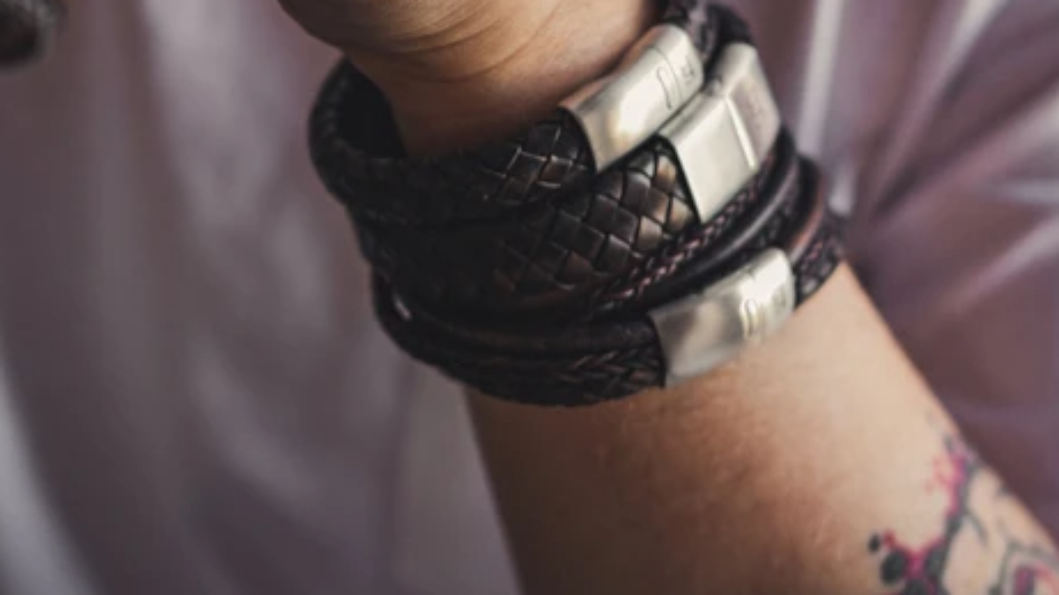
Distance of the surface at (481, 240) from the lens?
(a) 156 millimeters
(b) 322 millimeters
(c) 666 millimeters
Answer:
b
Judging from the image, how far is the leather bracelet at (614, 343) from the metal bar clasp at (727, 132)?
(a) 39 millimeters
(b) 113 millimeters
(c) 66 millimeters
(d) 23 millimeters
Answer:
a
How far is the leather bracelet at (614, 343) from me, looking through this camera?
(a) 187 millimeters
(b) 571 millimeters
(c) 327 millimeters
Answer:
c
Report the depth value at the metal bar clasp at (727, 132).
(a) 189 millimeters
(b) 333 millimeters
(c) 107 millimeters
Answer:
b
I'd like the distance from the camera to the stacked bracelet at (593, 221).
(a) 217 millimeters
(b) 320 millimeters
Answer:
b
